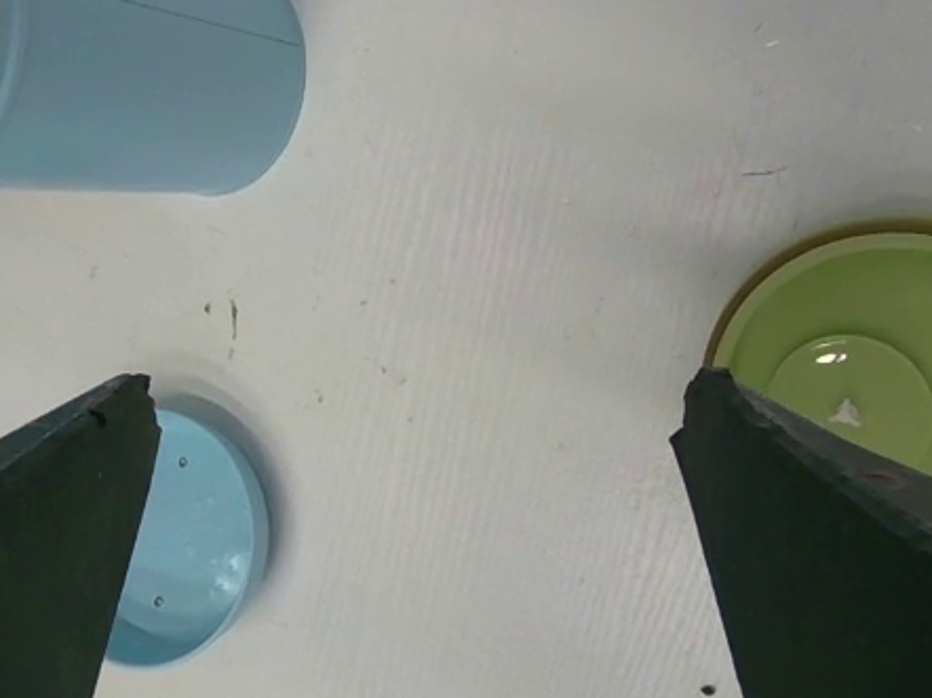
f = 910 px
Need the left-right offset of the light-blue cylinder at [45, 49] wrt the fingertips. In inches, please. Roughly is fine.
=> Just about 4 in left.
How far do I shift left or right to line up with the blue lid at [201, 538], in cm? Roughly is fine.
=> That's 10 cm left.
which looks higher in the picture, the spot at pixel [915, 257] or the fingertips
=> The spot at pixel [915, 257] is higher in the picture.
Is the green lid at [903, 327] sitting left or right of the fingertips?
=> My answer: right.
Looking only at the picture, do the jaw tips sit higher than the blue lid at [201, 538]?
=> Yes.
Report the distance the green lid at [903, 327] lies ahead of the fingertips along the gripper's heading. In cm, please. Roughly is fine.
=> Roughly 8 cm.
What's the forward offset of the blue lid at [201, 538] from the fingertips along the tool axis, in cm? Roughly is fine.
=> That'd be 9 cm.
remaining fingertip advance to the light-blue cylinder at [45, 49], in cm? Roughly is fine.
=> Still 15 cm.
